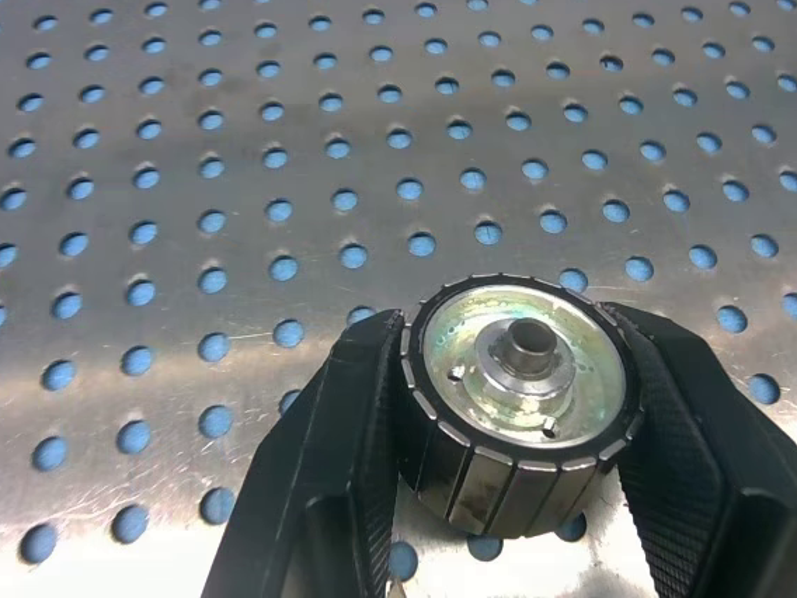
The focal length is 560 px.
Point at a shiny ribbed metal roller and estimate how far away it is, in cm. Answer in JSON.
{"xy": [518, 400], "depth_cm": 7.8}
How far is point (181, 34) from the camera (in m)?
0.175
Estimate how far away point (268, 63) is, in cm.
17.0
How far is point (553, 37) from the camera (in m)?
0.178
